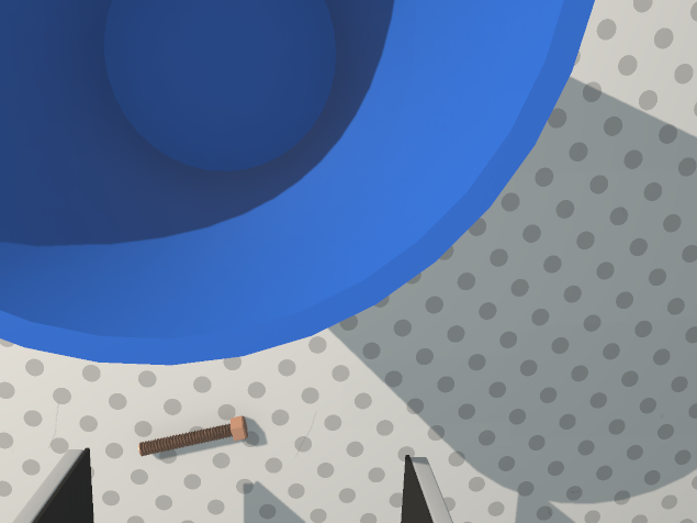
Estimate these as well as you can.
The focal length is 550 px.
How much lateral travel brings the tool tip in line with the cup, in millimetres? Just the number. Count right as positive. -19
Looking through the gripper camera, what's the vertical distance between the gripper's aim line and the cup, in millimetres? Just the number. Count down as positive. -71
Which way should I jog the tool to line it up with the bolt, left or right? left
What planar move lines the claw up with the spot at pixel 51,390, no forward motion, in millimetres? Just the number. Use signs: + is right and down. -58, -7
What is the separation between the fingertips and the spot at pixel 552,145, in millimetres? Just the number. 116
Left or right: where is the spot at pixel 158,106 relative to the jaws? left
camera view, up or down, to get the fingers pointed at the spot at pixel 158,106 up
